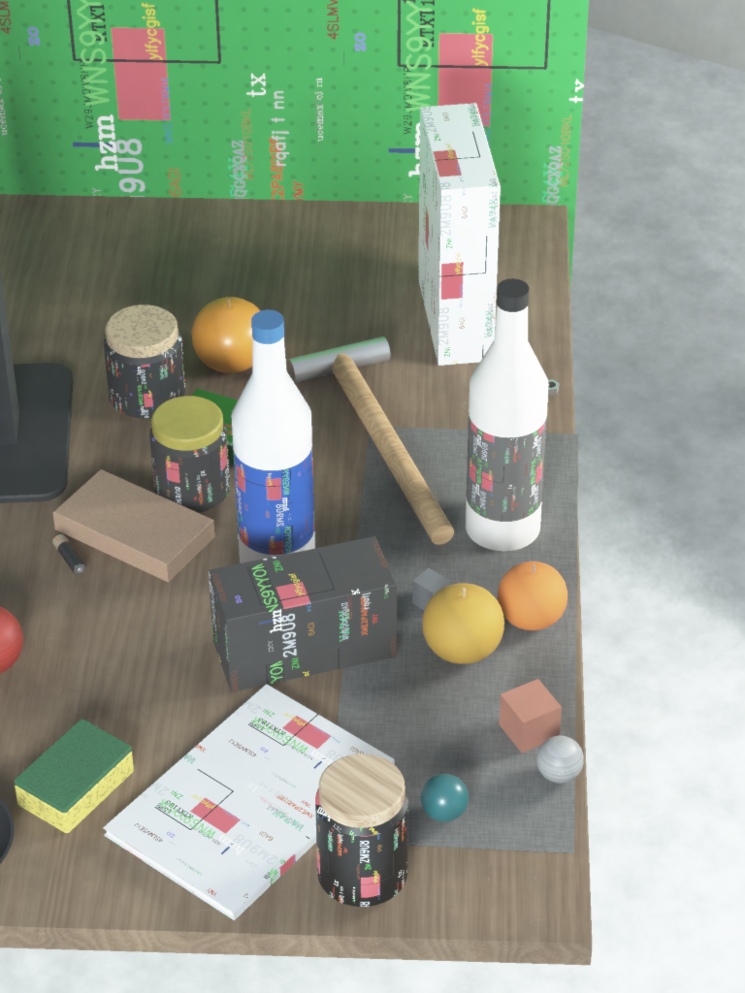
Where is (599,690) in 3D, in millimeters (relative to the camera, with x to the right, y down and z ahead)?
(318, 273, 3404)

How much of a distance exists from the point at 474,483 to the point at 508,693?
0.837 ft

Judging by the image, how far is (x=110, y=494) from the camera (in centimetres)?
246.6

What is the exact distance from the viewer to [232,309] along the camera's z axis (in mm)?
2608

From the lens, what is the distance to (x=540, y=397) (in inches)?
91.43

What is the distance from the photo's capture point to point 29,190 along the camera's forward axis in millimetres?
2901

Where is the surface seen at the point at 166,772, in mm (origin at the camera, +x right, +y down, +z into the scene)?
(-187, 251, 2204)

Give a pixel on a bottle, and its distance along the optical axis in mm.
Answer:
(272, 452), 2287 mm

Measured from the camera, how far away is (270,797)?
7.155 ft

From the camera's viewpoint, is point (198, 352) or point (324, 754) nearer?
point (324, 754)

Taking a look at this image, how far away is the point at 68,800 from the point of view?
215.0 cm

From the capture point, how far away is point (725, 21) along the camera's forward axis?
456.3cm

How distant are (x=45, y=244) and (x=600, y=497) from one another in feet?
3.869

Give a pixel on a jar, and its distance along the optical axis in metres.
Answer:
[143, 360], 2.537 metres

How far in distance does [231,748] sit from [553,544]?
0.422 metres

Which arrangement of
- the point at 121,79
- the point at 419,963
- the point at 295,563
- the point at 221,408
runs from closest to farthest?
the point at 295,563 < the point at 221,408 < the point at 121,79 < the point at 419,963

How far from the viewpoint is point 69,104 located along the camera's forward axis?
281.7cm

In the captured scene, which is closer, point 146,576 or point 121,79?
point 146,576

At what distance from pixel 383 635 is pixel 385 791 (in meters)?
0.284
